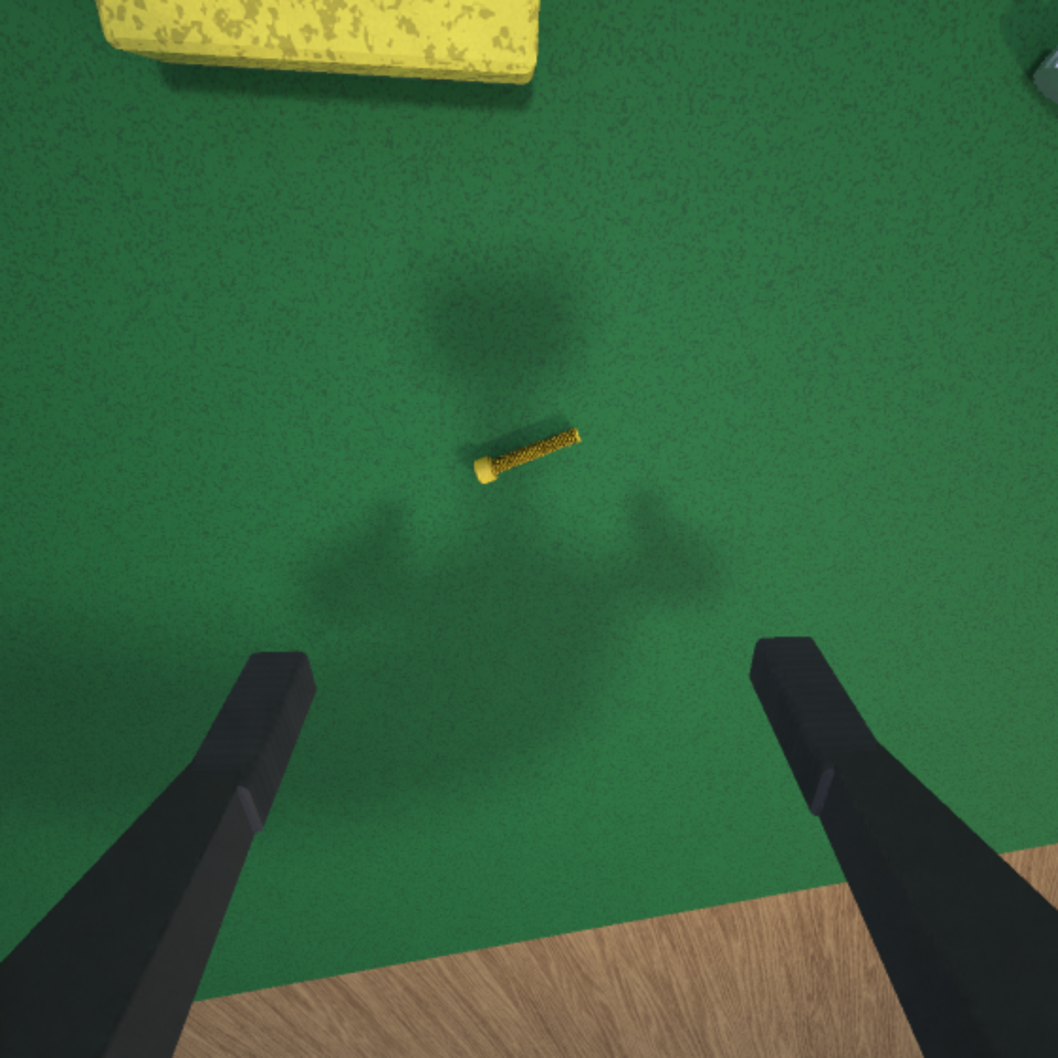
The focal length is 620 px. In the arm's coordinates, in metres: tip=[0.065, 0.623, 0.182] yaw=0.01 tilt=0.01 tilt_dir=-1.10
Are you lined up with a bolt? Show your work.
Bolt: at (522, 456)
Spot straight below the gripper: (522, 408)
Gap right in the image ≈ 0.000 m
Gap up in the image ≈ -0.016 m
Image right, in the arm's axes = (cos(yaw), sin(yaw)) = (cos(0.01), sin(0.01)) = (1.000, 0.010)
Image up, in the arm's axes = (-sin(yaw), cos(yaw)) = (-0.010, 1.000)
Move = gap right × image right + gap up × image up = 0.000 × (1.000, 0.010) + (-0.016) × (-0.010, 1.000) = (0.000, -0.016) m
New position = tip + move = (0.065, 0.623) + (0.000, -0.016) = (0.065, 0.607) m
Length of the move = √(0.000² + (-0.016)²) = 0.016 m
Lined up (within 0.02 m)? 0.016 < 0.02, so yes
